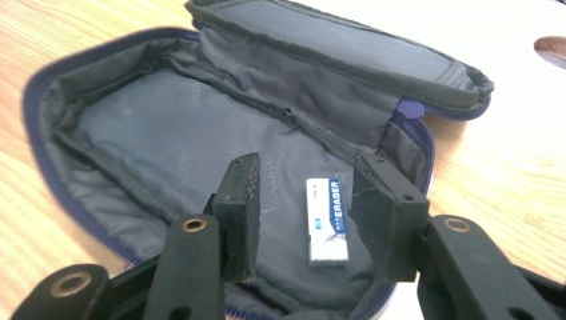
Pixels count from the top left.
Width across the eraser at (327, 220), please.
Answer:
17 mm.
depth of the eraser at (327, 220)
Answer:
138 mm.
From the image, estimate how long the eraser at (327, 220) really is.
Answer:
42 mm.
